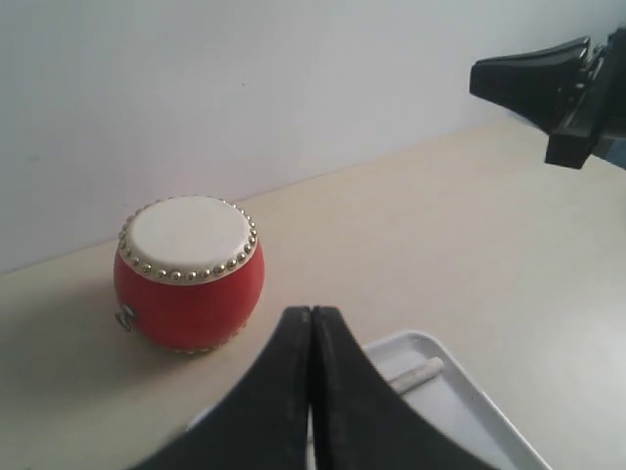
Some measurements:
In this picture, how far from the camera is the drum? 0.405 m
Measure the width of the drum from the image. 0.135 m
